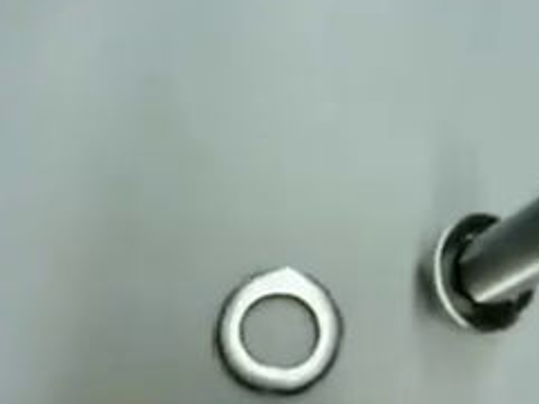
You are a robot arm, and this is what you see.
Could you tell me the width of the small washer @ [287, 282] in mm?
Answer: 36 mm.
distance camera the small washer @ [287, 282]
Report lengths in mm.
Answer: 135 mm.
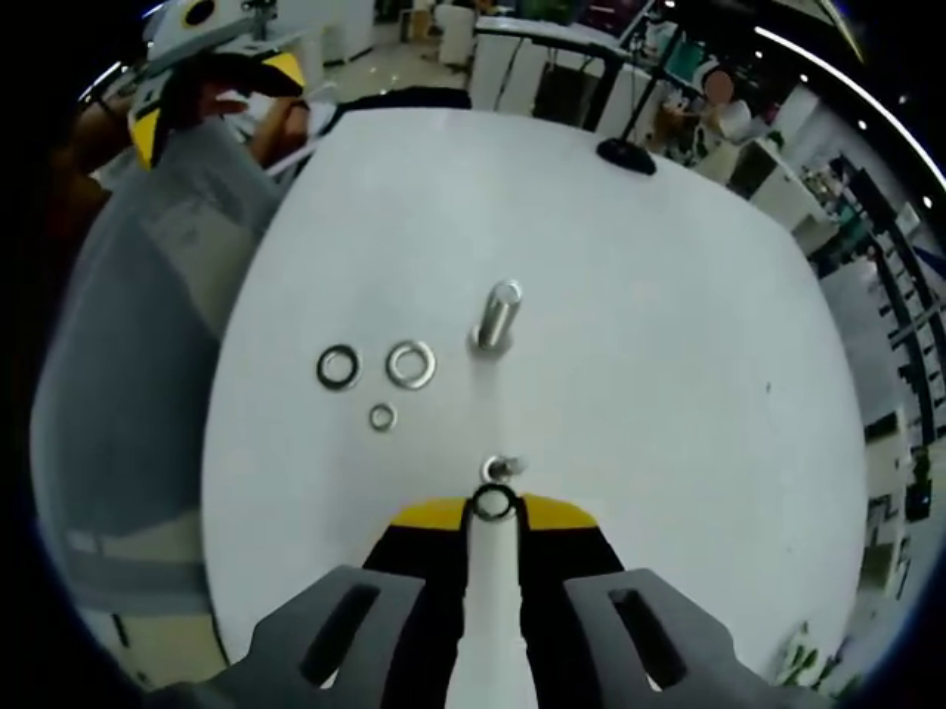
distance camera the small washer @ [419, 347]
Report lengths in mm.
Answer: 227 mm.
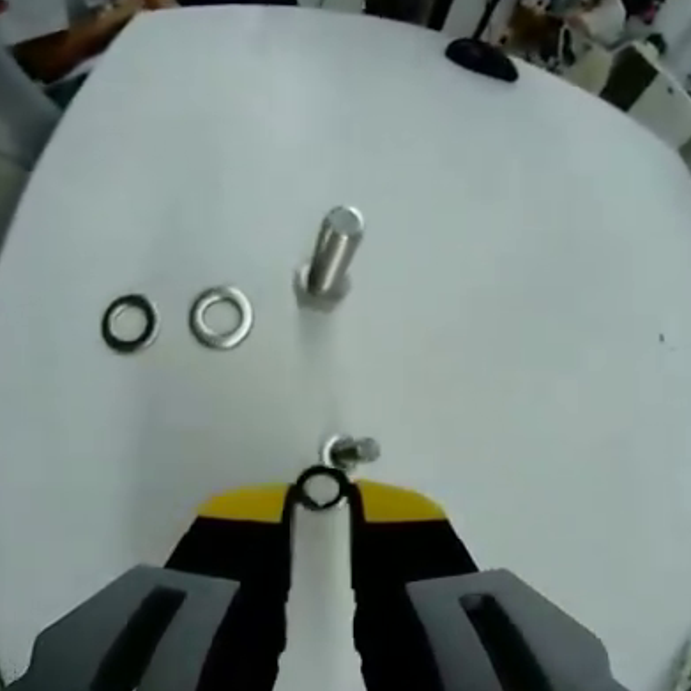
distance camera the small washer @ [212, 296]
Report lengths in mm.
Answer: 210 mm.
